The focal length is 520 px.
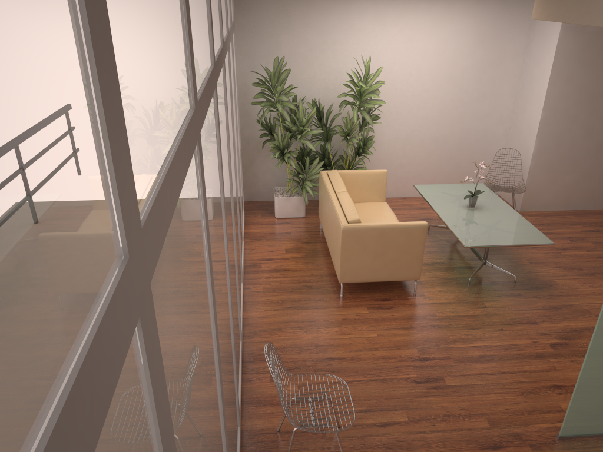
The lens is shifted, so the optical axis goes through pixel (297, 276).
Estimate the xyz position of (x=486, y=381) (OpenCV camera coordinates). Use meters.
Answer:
(1.54, 0.86, 4.26)

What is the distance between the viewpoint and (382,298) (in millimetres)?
5401

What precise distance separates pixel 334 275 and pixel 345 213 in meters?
0.84

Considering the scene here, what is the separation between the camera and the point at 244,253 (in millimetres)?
6300

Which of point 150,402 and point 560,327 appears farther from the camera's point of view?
point 560,327

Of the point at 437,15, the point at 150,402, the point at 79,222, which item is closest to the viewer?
the point at 79,222

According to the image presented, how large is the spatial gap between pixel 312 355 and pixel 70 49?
4.13 m

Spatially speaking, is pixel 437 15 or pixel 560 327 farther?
pixel 437 15

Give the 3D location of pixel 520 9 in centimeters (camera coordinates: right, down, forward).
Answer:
(295, -352, 686)

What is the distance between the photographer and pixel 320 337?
15.7 feet

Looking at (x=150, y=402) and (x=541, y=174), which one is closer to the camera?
(x=150, y=402)

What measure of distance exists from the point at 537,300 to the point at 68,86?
5562 millimetres

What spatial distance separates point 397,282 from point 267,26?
374 centimetres

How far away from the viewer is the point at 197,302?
154 centimetres

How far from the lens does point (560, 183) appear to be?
289 inches

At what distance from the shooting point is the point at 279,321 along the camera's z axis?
5.02 m

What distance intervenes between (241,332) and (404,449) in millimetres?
1748

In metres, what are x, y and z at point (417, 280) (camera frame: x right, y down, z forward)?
(1.32, 0.04, 5.73)

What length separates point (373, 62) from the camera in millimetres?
7023

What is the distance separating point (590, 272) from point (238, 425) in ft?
14.8

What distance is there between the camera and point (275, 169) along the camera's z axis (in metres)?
7.63

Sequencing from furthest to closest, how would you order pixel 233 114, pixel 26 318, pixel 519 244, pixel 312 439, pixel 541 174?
pixel 541 174
pixel 519 244
pixel 233 114
pixel 312 439
pixel 26 318

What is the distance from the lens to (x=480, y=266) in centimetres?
575
